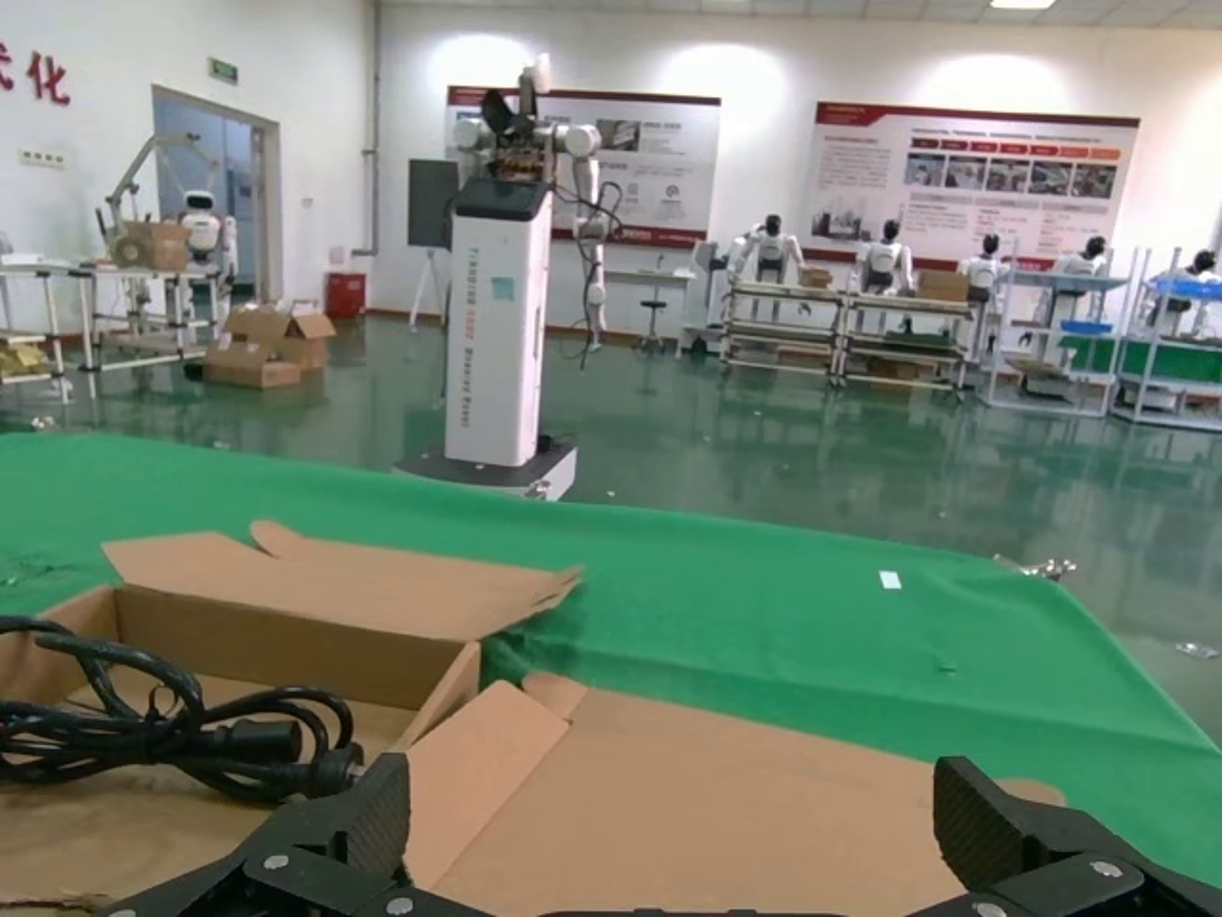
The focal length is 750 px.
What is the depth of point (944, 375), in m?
6.009
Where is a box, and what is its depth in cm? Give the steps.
Position in the image: (940, 285)
Edges: (918, 282), (967, 289)
Apparent span = √((967 − 918)² + (289 − 282)²) = 49 px
Actual span ≈ 37.4 cm
Distance = focal length × actual span ÷ apparent span = 750 × 37.4 ÷ 49 = 572.4 cm
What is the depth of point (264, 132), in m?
6.046
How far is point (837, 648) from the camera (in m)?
0.575
